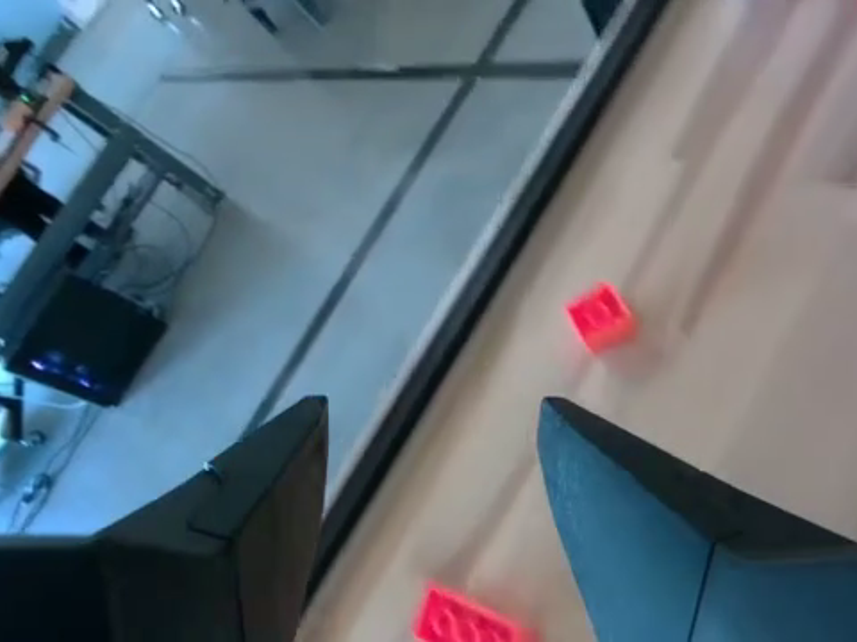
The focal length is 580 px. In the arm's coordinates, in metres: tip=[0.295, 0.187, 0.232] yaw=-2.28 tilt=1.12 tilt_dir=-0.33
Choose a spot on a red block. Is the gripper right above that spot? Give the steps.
Red block: pixel (602, 318)
Spot straight below the gripper: (731, 612)
Gap right in the picture ~ -0.016 m
Gap up in the picture ~ 0.161 m
Picture right, in the arm's axes = (cos(yaw), sin(yaw)) = (cos(-2.28), sin(-2.28)) = (-0.651, -0.759)
Picture up, in the arm's axes = (-sin(yaw), cos(yaw)) = (0.759, -0.651)
Move = gap right * picture right + gap up * picture up = -0.016 * (-0.651, -0.759) + 0.161 * (0.759, -0.651) = (0.133, -0.093) m
Goal = tip + move = (0.295, 0.187) + (0.133, -0.093) = (0.428, 0.094) m
Length of the move = sqrt(0.133**2 + (-0.093)**2) = 0.162 m
Lined up (within 0.02 m)? 0.162 >= 0.02, so no
